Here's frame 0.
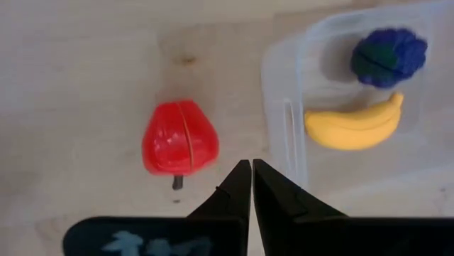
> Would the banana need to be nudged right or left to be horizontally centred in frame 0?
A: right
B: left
B
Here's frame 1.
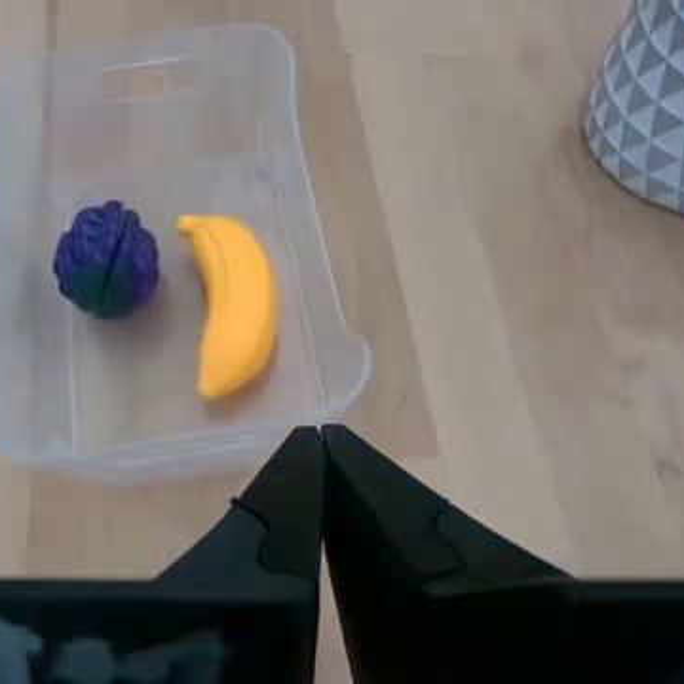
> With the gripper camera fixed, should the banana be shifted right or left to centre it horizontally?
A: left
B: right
B
